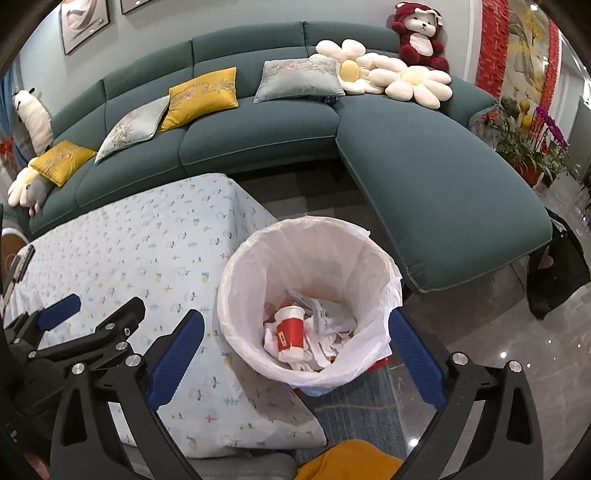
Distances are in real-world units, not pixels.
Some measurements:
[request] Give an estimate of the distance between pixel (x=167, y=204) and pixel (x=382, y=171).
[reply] 577 millimeters
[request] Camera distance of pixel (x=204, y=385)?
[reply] 240 millimeters
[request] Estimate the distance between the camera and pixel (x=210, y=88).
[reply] 890 millimeters
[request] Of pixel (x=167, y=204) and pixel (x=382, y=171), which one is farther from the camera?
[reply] pixel (x=382, y=171)
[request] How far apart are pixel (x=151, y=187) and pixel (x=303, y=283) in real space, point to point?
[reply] 865 millimeters
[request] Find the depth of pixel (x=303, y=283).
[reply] 479 millimeters
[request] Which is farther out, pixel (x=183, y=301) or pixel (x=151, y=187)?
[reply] pixel (x=151, y=187)
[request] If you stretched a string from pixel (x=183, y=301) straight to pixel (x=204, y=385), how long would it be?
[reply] 134 millimeters
